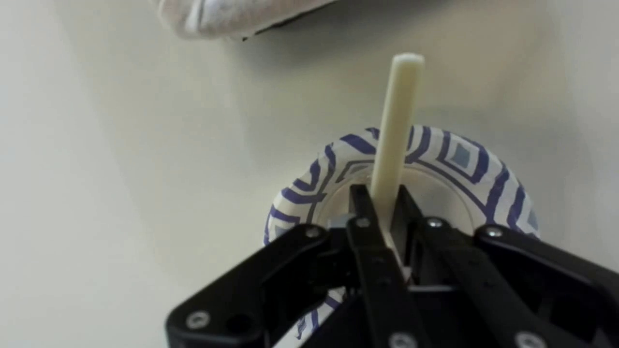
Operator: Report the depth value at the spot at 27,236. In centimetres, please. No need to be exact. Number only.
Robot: 25
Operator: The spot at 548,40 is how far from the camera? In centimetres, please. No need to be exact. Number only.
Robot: 20
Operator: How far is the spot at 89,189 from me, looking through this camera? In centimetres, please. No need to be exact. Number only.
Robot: 24
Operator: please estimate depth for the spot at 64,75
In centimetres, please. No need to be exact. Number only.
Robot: 22
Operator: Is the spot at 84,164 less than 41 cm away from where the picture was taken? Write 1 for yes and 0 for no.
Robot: 1
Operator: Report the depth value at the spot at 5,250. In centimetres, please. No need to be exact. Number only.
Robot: 25
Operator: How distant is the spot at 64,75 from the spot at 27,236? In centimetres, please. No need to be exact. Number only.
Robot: 12
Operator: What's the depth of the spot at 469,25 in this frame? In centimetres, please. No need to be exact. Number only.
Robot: 20
